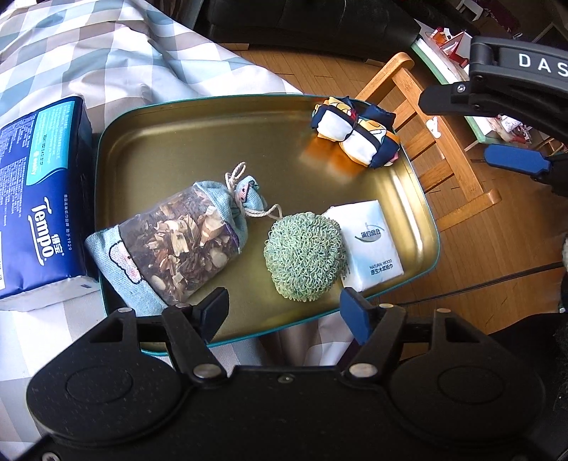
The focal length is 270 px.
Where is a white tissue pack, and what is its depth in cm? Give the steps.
Pixel: (373, 245)
Opposite edges: (347, 204), (376, 285)
Apparent span = sqrt((376 - 347)^2 + (285 - 204)^2) = 86 px
True span ≈ 7.3 cm
Depth = focal length * true span / apparent span = 270 * 7.3 / 86 = 22.9 cm
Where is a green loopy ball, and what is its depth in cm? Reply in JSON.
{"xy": [305, 252], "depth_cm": 17.9}
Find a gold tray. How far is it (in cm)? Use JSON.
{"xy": [185, 149], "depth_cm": 22.3}
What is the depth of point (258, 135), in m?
0.250
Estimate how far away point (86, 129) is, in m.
0.171
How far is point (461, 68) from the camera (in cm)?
90.0
